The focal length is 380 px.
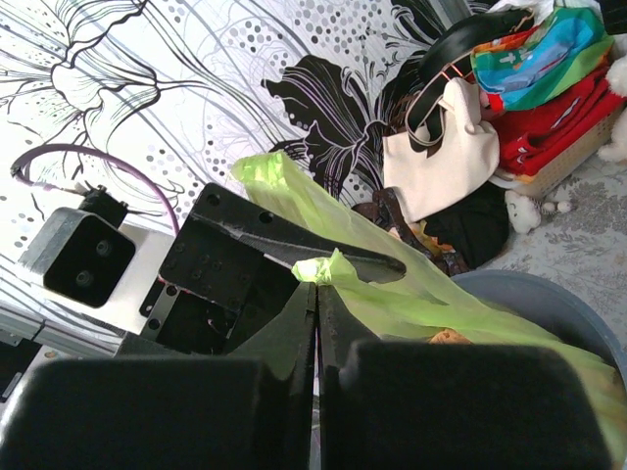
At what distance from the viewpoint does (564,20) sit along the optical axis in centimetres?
63.8

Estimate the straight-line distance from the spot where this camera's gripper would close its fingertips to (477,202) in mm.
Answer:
655

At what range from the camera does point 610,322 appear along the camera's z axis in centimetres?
53.2

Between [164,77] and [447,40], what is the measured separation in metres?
0.536

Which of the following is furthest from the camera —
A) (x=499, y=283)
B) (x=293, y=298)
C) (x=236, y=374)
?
(x=499, y=283)

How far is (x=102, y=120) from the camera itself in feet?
2.146

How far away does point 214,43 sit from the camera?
2.239 ft

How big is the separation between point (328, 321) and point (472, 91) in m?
0.723

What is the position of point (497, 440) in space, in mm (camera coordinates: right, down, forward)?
(14, 16, 30)

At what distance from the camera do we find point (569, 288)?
1.951ft

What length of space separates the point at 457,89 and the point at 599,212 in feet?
1.053

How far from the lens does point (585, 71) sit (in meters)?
0.623

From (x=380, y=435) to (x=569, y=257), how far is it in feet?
2.372

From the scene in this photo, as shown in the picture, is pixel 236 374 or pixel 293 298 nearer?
pixel 236 374

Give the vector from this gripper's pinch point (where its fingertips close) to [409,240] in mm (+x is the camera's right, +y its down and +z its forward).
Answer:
(200, -18, 652)

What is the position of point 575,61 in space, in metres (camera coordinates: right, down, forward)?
(0.435, -0.299, 0.627)

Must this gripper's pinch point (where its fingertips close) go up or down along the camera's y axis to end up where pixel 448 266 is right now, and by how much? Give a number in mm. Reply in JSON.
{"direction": "down", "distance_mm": 33}

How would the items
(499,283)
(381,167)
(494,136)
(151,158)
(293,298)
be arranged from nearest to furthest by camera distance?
(293,298), (499,283), (494,136), (151,158), (381,167)

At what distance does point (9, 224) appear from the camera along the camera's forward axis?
651mm

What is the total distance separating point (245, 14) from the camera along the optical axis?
0.686 metres

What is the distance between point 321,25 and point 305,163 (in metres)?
0.274

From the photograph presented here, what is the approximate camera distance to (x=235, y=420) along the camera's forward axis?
31 millimetres

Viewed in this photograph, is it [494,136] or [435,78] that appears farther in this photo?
[435,78]

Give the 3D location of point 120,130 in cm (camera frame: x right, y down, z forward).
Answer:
(-34.5, -19.5, 67.2)

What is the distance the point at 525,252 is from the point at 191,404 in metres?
0.757

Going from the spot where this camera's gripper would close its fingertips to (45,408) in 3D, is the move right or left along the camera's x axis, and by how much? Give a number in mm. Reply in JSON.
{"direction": "left", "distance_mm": 23}

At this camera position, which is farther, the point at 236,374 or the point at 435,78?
the point at 435,78
